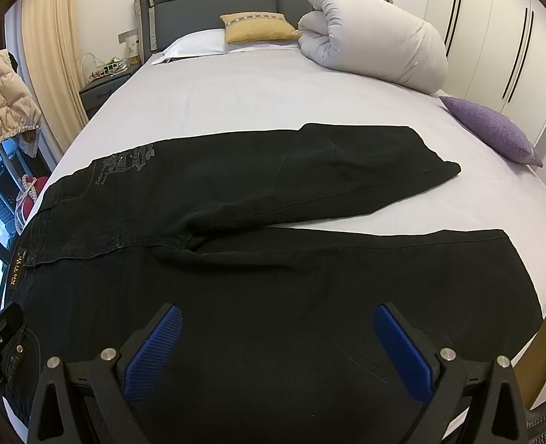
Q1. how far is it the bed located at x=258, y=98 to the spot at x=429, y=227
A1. I'd say 18.4 in.

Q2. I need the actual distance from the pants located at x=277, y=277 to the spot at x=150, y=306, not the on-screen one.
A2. About 4.7 in.

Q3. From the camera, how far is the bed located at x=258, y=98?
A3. The camera is 20.3 in from the bed located at x=258, y=98.

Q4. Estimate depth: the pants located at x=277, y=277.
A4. Close to 8.2 in.

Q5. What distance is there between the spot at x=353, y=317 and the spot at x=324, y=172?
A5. Roughly 7.7 in.

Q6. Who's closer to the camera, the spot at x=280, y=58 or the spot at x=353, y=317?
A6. It's the spot at x=353, y=317.

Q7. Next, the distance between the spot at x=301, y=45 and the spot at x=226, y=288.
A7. My estimate is 55.0 in.

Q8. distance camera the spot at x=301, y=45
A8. 41.9 in.

